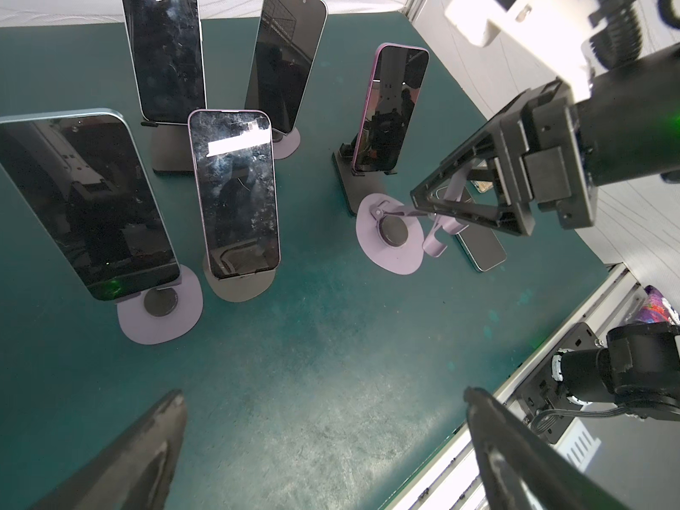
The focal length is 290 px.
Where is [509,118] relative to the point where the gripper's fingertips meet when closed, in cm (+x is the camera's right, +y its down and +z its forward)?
(9.5, -11.5, 5.7)

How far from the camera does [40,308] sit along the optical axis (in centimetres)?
27.2

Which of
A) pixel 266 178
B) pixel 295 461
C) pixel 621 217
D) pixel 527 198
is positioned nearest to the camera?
pixel 527 198

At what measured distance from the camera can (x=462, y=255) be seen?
47.6 cm

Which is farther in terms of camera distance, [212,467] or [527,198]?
[212,467]

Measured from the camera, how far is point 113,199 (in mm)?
197

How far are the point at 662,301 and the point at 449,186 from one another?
0.615m

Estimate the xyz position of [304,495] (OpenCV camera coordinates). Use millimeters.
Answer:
(-36, 226, 295)

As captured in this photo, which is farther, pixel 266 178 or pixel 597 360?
pixel 597 360

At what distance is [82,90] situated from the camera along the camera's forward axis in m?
0.366

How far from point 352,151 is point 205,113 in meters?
0.264

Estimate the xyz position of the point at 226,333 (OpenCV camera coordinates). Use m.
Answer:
(-0.130, 0.083, 0.321)

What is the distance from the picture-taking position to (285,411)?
1.031ft

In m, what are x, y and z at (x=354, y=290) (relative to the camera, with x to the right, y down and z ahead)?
(0.019, 0.044, 0.393)

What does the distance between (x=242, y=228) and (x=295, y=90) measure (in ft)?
0.630

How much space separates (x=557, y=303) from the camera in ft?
1.658

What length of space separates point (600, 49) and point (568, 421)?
0.446 meters

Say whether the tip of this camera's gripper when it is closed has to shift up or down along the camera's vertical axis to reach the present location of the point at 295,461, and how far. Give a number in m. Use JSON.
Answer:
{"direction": "down", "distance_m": 0.152}

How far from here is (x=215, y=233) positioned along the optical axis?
0.265 metres

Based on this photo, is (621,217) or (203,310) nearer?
(203,310)

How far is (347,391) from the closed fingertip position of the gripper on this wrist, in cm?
26.8

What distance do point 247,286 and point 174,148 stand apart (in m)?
0.205

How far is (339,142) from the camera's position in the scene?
1.580ft

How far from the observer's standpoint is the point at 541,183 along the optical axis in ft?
0.511

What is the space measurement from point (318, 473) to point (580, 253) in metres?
0.591

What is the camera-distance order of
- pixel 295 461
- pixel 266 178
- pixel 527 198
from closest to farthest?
pixel 527 198
pixel 266 178
pixel 295 461

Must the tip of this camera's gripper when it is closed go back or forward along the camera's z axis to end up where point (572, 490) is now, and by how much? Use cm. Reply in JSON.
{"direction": "back", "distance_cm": 3.3}
